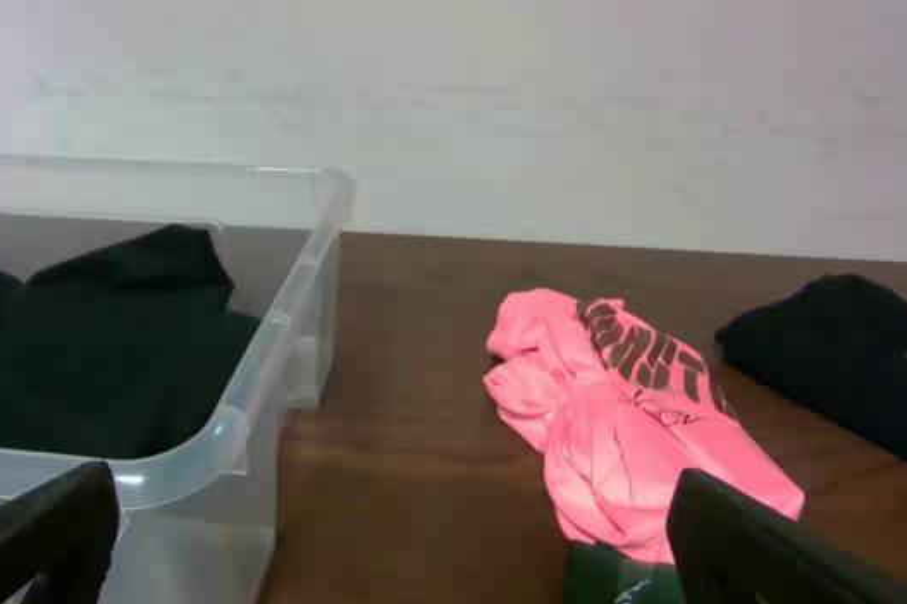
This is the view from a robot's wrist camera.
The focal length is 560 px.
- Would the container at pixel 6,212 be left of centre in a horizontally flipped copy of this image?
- no
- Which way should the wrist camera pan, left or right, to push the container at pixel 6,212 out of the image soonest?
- right
